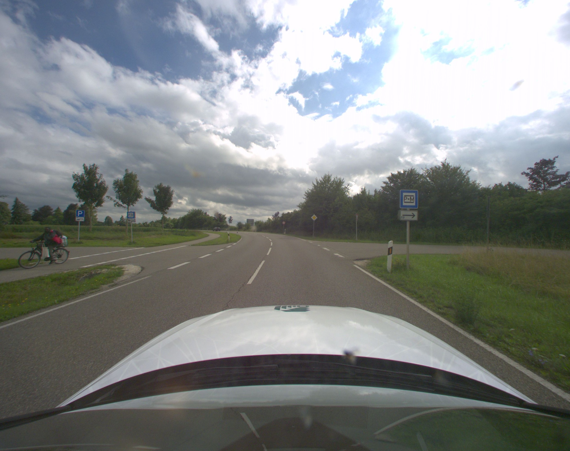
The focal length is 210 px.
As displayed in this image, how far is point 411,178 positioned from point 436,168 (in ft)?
8.39

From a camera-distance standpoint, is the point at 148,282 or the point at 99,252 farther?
the point at 99,252

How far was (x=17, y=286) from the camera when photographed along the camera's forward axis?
6278 millimetres

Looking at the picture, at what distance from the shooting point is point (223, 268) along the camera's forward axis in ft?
25.9

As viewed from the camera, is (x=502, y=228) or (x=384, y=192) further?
(x=384, y=192)

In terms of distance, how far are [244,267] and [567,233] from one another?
2326cm

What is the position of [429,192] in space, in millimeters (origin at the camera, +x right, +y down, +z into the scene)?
(15704, -3476, 23903)

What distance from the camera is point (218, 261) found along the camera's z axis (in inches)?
380

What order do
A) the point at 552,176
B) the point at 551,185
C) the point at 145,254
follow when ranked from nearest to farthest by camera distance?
the point at 145,254 < the point at 551,185 < the point at 552,176

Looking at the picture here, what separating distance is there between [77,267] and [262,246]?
10.3 meters

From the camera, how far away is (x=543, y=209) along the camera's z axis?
52.2 ft

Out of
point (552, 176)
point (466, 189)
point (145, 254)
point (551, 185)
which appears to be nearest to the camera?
point (145, 254)

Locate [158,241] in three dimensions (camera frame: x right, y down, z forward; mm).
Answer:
(-13388, 1773, 21805)

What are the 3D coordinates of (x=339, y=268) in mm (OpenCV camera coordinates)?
(1784, 1540, 7595)

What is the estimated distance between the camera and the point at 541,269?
591 centimetres

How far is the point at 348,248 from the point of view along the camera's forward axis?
1442 centimetres

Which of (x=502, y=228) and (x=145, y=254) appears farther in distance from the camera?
(x=502, y=228)

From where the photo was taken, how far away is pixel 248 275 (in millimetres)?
6778

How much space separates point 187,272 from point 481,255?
1014 cm

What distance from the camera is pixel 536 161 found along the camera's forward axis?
23463mm

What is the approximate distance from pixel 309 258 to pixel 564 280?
7.46 meters

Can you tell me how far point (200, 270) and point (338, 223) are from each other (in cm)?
2335

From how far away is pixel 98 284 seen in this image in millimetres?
5891
